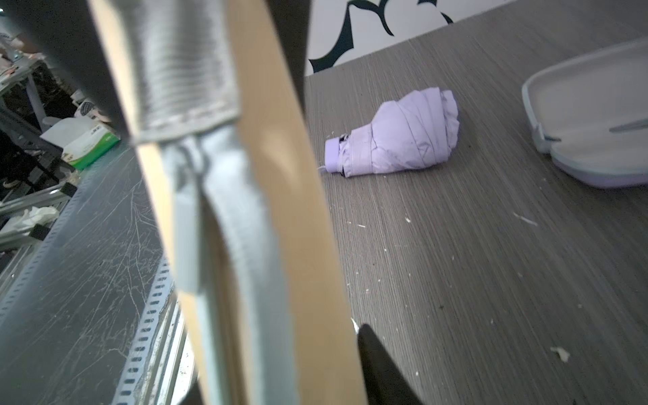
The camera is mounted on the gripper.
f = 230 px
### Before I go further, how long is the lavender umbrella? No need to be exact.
About 18 centimetres

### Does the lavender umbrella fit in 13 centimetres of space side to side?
Yes

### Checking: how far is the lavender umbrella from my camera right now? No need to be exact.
About 30 centimetres

